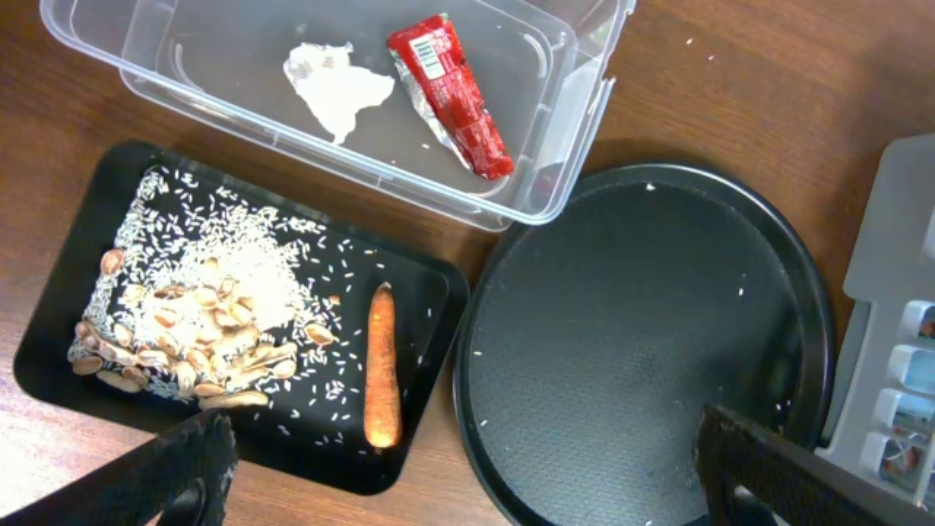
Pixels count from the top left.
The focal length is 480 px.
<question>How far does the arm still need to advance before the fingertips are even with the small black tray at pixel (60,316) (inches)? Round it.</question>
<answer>8 inches</answer>
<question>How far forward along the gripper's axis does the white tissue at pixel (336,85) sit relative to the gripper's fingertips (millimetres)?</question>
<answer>290 millimetres</answer>
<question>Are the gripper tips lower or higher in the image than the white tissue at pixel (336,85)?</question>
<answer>Lower</answer>
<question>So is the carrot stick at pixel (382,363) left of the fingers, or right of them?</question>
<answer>Left</answer>
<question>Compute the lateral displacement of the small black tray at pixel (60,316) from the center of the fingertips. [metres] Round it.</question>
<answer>Left: 0.29 metres</answer>
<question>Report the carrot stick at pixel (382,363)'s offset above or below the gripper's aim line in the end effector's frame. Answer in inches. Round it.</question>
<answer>Down: 6 inches</answer>
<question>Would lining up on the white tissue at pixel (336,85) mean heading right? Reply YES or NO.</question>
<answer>NO</answer>
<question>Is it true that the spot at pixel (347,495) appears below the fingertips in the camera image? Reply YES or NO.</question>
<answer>YES</answer>
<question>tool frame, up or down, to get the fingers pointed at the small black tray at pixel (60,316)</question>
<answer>Down</answer>
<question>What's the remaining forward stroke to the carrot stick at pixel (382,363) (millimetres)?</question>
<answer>227 millimetres</answer>
